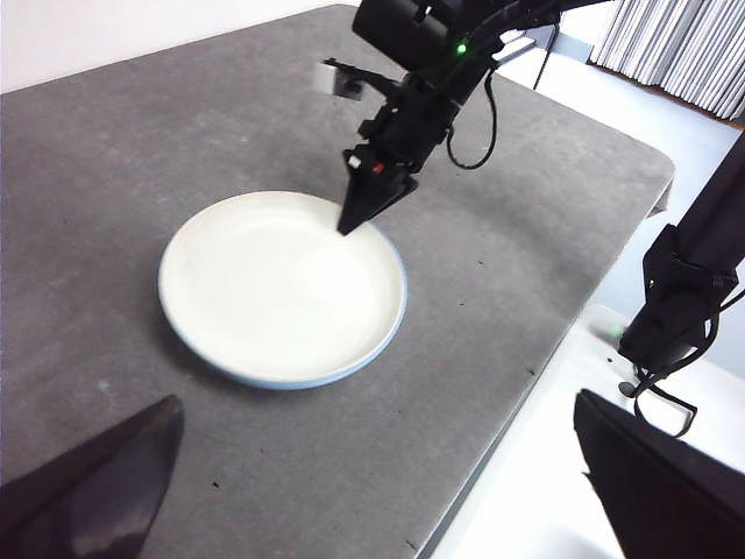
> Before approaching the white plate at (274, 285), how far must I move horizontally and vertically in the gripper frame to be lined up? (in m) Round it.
left 0.11 metres / down 0.11 metres
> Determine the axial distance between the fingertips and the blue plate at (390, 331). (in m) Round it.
0.34 metres
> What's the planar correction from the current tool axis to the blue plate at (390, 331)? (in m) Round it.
right 0.01 metres / down 0.15 metres
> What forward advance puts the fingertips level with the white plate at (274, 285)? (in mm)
376 millimetres
